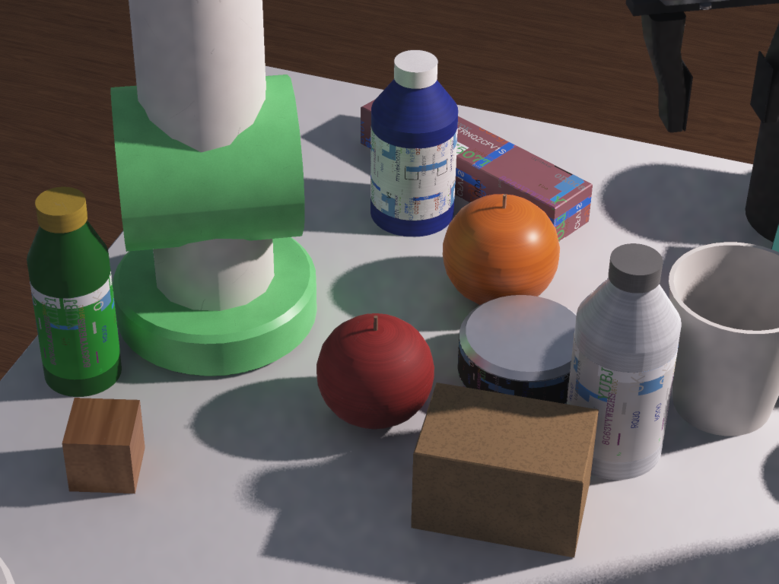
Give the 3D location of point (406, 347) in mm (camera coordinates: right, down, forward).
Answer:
(10, 34, 1029)

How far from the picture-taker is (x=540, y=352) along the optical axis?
1.070 meters

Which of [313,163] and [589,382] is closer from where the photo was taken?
[589,382]

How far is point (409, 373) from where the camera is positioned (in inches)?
40.38

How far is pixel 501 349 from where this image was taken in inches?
42.19

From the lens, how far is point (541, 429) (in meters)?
0.975

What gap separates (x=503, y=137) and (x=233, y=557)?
0.480m

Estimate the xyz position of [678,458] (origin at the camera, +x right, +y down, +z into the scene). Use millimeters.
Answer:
(179, 103, 1047)

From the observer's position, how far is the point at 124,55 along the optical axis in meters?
2.844

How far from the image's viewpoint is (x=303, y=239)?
3.996 feet

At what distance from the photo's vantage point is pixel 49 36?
2.892 m

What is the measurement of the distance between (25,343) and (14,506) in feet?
4.199

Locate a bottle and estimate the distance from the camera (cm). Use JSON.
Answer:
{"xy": [413, 150], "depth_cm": 117.5}

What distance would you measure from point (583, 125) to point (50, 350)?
1.739m

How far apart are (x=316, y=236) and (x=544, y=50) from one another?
5.659 feet

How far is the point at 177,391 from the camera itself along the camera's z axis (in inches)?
42.87

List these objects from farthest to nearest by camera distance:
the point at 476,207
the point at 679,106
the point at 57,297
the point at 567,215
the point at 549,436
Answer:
the point at 567,215, the point at 476,207, the point at 57,297, the point at 549,436, the point at 679,106

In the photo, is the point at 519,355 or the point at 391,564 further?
the point at 519,355

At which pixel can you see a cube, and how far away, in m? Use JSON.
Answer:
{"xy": [103, 445], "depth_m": 0.993}
